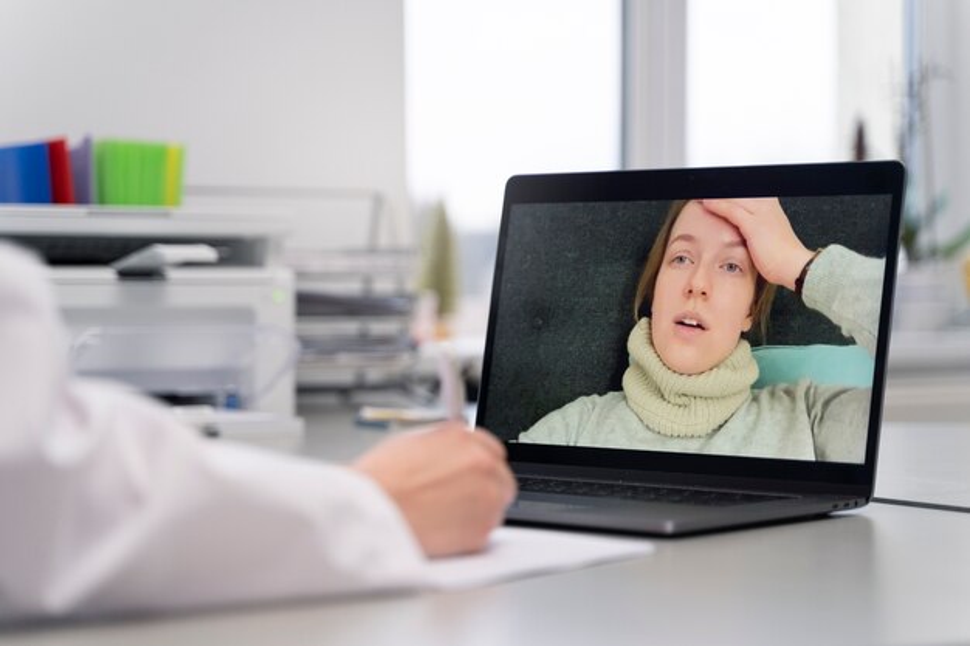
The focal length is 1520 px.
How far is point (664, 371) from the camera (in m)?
1.05
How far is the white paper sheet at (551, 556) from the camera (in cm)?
77.0
